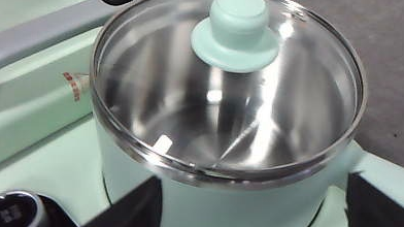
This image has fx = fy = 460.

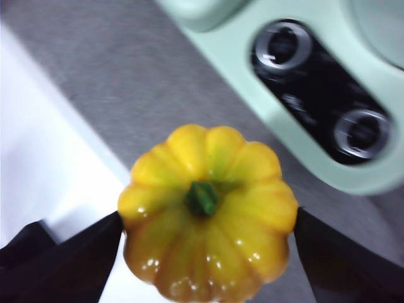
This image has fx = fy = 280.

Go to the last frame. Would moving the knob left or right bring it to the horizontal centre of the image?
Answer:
Left
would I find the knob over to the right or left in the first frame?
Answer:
Left
